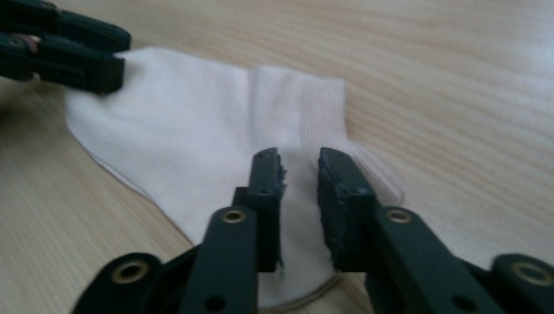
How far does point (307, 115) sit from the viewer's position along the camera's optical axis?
0.107 meters

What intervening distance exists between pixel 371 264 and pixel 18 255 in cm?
16.4

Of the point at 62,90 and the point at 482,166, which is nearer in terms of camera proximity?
the point at 482,166

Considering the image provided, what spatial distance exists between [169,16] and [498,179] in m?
0.236

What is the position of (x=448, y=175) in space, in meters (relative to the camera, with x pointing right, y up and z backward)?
(0.067, -0.007, -0.109)

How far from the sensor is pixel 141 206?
0.135m

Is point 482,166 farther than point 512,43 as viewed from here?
No

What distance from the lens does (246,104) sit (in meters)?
0.129

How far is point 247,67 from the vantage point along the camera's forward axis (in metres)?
0.169

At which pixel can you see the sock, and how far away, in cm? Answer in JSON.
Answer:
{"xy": [197, 131], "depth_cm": 13.6}

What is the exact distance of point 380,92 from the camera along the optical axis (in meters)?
0.137

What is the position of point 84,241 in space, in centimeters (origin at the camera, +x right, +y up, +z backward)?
(-9.0, -4.0, -13.3)

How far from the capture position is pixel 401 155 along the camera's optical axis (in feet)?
0.388

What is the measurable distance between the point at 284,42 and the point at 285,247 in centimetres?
12.8

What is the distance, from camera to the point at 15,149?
180 mm

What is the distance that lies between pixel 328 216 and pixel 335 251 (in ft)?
0.034

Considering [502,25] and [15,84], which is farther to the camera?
[15,84]

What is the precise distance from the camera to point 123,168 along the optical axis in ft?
0.482
